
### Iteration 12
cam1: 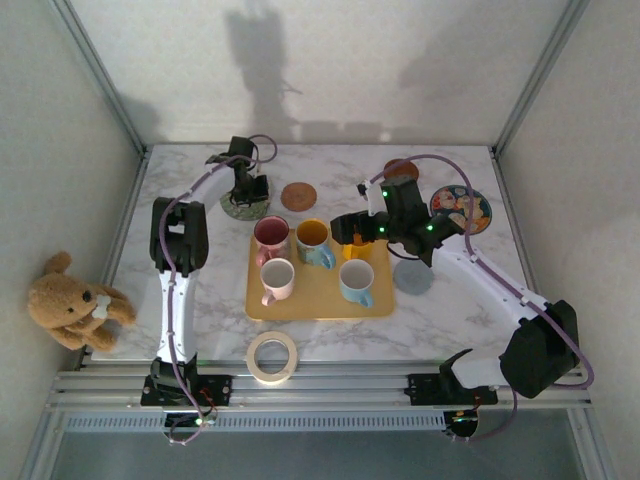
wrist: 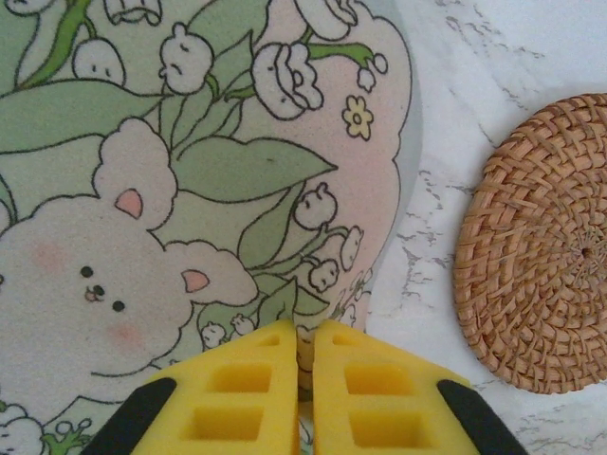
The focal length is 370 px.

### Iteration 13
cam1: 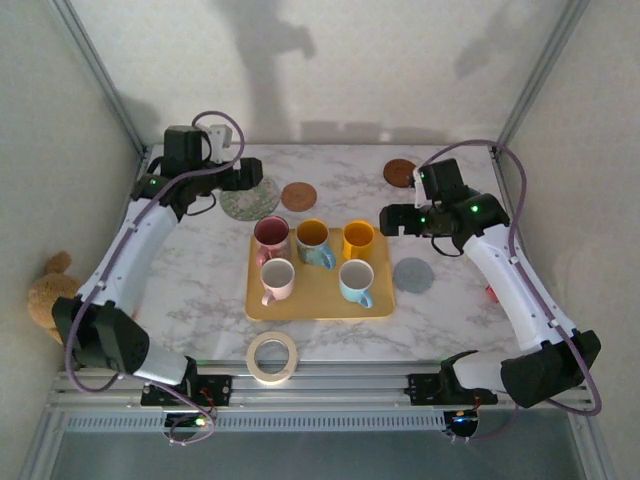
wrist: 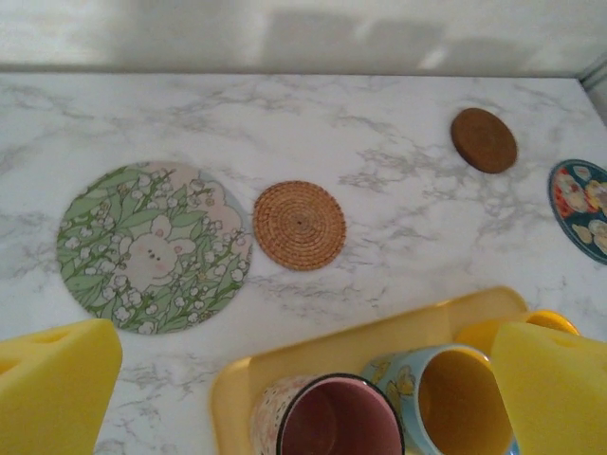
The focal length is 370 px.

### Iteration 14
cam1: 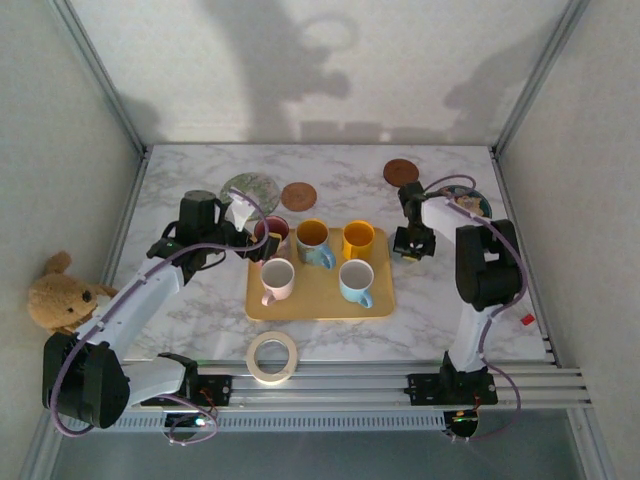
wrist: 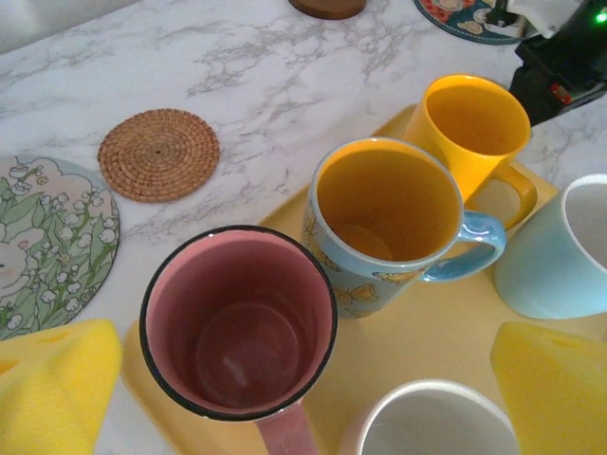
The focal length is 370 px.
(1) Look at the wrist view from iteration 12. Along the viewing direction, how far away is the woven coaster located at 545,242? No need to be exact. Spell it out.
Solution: One hundred twenty-two millimetres.
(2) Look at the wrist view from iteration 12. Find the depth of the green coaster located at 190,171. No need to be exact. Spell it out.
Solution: Ninety-two millimetres.
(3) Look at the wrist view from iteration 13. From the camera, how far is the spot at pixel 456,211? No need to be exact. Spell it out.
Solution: Four hundred eighty-eight millimetres.
